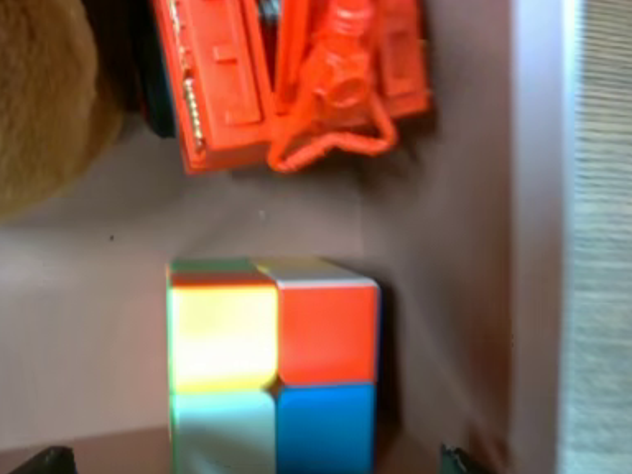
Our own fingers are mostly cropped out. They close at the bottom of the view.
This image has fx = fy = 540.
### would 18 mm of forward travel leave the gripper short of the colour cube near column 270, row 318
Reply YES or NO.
YES

